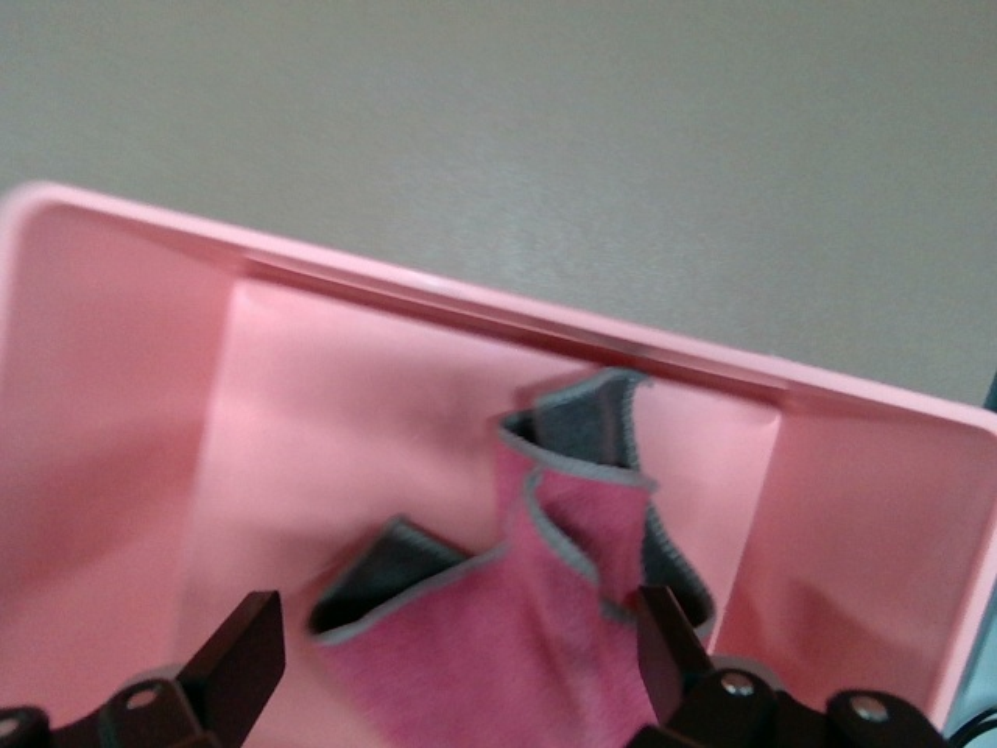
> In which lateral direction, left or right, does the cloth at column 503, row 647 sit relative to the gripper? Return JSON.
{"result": "right"}
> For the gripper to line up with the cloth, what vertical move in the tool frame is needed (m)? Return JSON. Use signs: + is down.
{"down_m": 0.044}
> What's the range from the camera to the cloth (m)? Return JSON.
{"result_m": 0.217}
